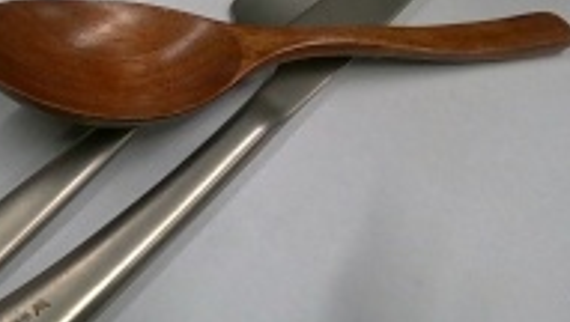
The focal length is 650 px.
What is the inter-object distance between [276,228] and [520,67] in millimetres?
103

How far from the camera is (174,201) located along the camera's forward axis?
5.67 inches

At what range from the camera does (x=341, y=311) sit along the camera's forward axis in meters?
0.141

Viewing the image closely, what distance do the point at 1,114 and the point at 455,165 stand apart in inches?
4.57

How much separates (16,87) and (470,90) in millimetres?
128

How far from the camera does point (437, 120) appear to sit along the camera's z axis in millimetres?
184

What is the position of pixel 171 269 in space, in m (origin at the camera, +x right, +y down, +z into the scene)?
(-0.024, 0.023, 0.137)

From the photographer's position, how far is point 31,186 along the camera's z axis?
0.452 ft

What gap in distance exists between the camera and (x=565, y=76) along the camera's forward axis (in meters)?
0.209

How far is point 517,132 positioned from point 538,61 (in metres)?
0.035

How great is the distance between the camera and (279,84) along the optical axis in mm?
172

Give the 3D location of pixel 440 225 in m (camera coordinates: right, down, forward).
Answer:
(0.037, 0.015, 0.162)

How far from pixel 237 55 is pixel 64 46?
4.1 centimetres

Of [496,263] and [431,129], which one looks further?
[431,129]

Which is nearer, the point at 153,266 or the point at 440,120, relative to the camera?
the point at 153,266

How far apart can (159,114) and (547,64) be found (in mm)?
131

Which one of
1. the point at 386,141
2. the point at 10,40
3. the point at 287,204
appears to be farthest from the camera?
the point at 386,141

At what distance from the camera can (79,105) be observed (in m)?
0.131

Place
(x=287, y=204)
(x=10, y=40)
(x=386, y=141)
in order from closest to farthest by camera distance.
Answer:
(x=10, y=40), (x=287, y=204), (x=386, y=141)

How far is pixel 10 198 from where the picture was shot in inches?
5.32

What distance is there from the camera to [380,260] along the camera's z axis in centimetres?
15.1

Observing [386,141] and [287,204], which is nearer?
[287,204]

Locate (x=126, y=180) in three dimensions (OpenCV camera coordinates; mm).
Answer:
(-37, 5, 148)
